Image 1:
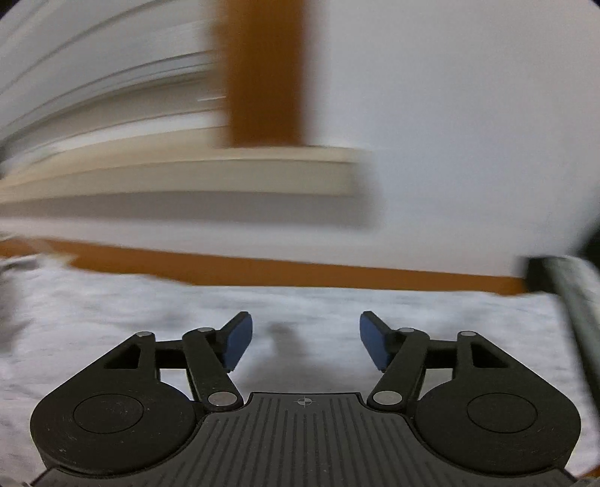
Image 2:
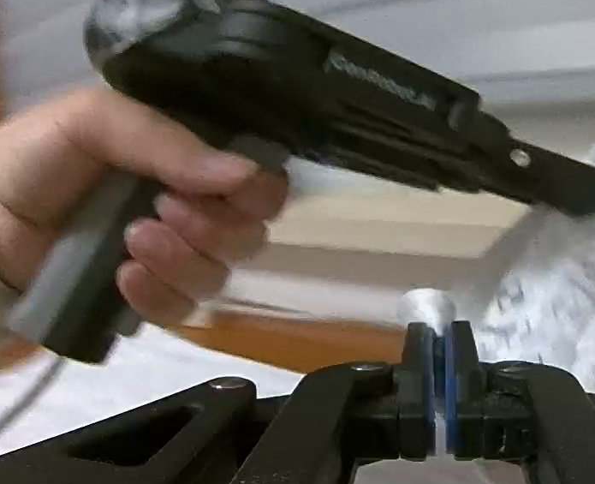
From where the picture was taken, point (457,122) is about 19 cm away.
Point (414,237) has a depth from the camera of 48 cm.
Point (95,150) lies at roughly 21 cm from the camera.
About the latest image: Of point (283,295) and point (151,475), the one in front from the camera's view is point (151,475).
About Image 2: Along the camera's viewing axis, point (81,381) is 55 cm out.
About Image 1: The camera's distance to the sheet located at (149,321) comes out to 16 cm.
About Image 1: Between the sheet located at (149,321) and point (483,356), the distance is 18 cm.
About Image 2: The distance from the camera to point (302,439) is 8 cm.
